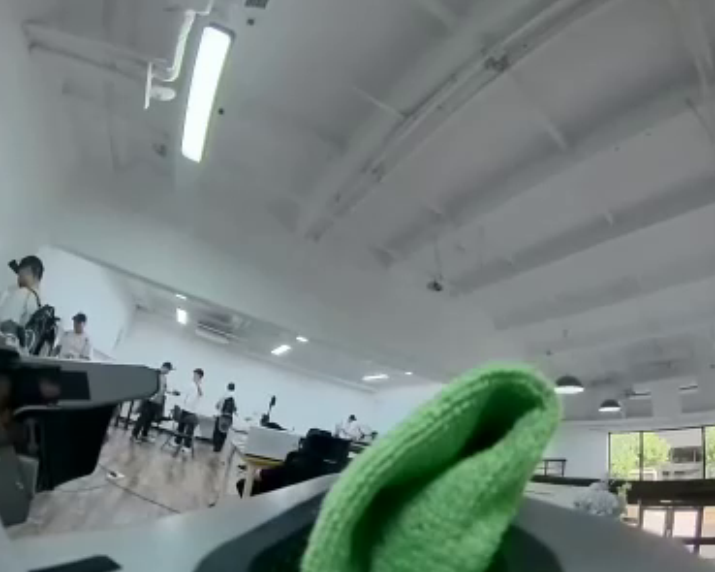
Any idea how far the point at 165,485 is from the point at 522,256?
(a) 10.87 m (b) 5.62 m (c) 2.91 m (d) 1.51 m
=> b
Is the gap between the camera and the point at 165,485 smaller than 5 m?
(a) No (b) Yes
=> b
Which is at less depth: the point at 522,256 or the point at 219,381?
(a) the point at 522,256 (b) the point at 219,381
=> a
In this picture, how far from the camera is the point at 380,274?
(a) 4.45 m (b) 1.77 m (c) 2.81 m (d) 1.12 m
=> a
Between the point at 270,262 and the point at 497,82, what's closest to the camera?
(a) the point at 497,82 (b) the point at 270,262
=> a
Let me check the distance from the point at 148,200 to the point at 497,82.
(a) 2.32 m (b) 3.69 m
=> b
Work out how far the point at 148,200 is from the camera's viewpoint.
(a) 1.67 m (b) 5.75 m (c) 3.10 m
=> c
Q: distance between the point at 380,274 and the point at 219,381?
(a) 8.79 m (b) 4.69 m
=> b
